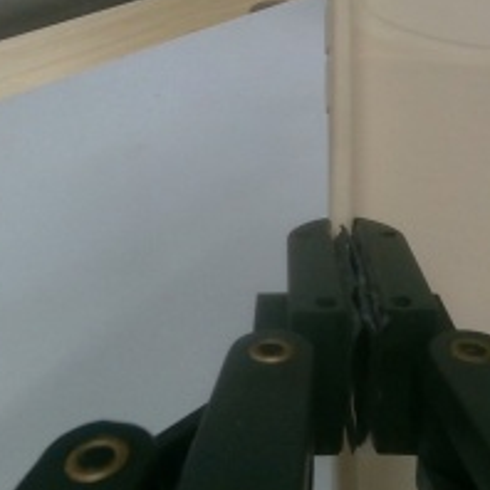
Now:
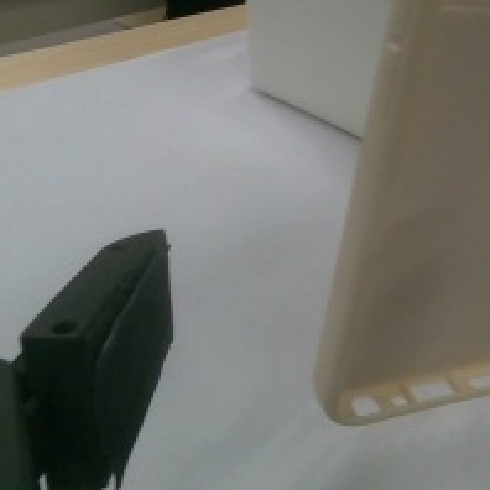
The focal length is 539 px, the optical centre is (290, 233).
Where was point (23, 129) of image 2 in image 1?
[193, 87]
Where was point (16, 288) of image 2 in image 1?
[237, 259]
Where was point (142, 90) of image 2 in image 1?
[296, 42]
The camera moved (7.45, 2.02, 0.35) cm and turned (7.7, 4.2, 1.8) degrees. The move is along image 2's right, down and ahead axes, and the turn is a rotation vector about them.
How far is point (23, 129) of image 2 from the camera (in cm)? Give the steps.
Match in image 1: (193, 87)
Lens distortion: small
Corrected for the turn = (193, 87) rotated by (-7.7, -4.2, -1.8) degrees = (151, 164)
Parallax in x = 151 - 23 = 128 px
Pixels from centre = 151 - 290 = -139 px
Depth = (focal length * move right - pixels from centre * move ahead) / parallax = (539 * 7.45 - (-139) * 0.35) / 128 = (4015.55 - (-48.65)) / 128 = 4064.2 / 128 = 31.8 cm
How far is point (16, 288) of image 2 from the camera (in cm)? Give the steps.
Match in image 1: (237, 259)
Lens distortion: small
Corrected for the turn = (237, 259) rotated by (-7.7, -4.2, -1.8) degrees = (198, 336)
Parallax in x = 198 - 16 = 182 px
Pixels from centre = 198 - 290 = -92 px
Depth = (focal length * move right - pixels from centre * move ahead) / parallax = (539 * 7.45 - (-92) * 0.35) / 182 = (4015.55 - (-32.2)) / 182 = 4047.75 / 182 = 22.2 cm
